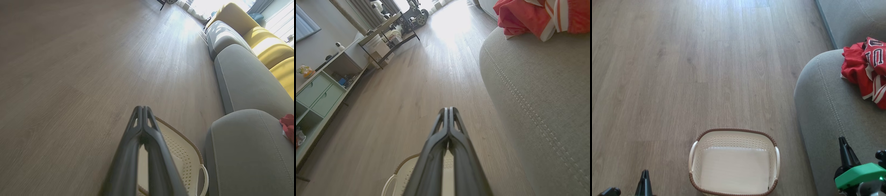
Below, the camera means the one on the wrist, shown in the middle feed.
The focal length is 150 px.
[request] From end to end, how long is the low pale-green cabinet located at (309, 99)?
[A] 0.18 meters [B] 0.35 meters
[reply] [B]
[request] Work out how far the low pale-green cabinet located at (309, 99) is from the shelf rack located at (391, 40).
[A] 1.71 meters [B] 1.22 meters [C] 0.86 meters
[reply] [A]
